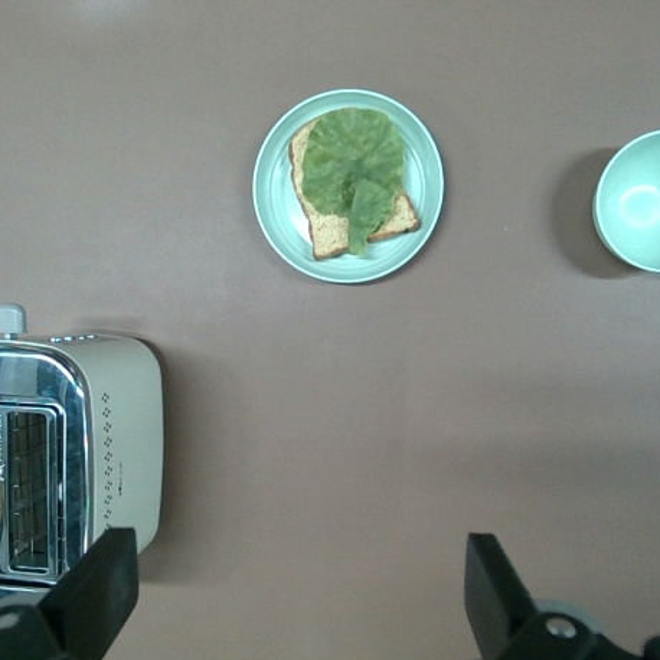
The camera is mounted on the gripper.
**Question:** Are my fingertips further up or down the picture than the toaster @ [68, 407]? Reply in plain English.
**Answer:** In the picture, the fingertips appear further down.

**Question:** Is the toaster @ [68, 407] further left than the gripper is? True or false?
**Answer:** true

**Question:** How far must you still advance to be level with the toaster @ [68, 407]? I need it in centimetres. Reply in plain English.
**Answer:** The forward offset of the toaster @ [68, 407] from the gripper's fingertips along the gripper's pointing direction is 29.6 centimetres.

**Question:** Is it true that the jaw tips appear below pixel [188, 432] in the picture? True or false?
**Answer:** True.

